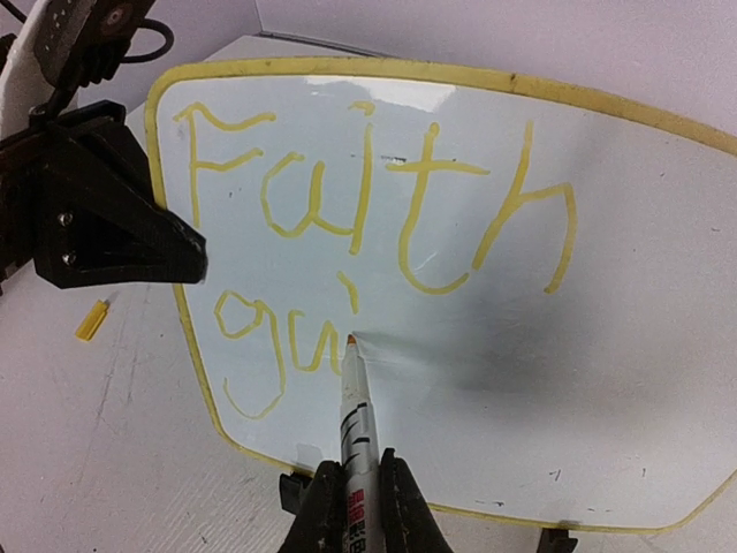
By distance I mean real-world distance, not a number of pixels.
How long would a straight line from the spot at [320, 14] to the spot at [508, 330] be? Around 622 mm.
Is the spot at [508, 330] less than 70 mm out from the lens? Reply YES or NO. NO
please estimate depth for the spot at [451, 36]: Approximately 452 mm.
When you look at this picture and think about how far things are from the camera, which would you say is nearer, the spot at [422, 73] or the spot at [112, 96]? The spot at [422, 73] is nearer the lens.
